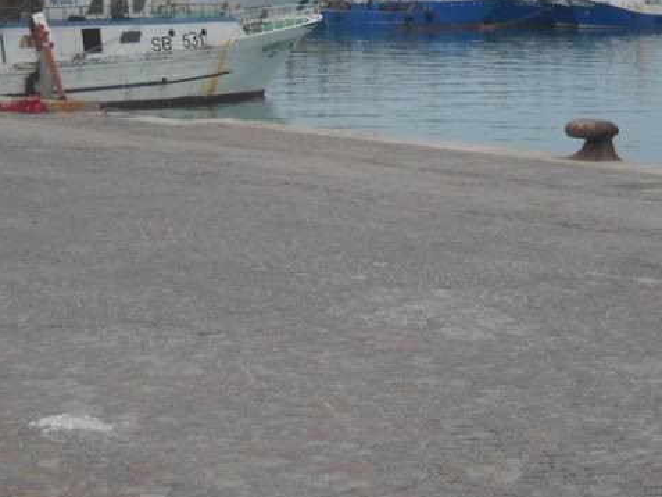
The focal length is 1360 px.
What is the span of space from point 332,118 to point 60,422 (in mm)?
34453

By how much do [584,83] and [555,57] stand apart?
59.8 ft

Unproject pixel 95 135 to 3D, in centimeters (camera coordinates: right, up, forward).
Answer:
(-299, 143, 1722)

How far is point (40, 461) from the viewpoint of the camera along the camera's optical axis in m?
5.19

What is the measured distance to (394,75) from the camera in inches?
2327

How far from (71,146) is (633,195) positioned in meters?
6.72

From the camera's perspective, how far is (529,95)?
49.0 metres

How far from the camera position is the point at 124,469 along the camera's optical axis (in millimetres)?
5105

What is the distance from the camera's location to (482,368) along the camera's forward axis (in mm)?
6544

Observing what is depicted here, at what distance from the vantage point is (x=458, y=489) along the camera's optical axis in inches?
196

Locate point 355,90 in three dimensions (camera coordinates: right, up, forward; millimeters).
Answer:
(941, 5931, 51279)

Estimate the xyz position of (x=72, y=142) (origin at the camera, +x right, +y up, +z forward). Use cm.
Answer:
(-310, 127, 1633)

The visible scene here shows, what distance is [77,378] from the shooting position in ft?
20.6

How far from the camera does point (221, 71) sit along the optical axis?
38352mm

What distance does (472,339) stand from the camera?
7085 millimetres

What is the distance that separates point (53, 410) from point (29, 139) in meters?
11.3
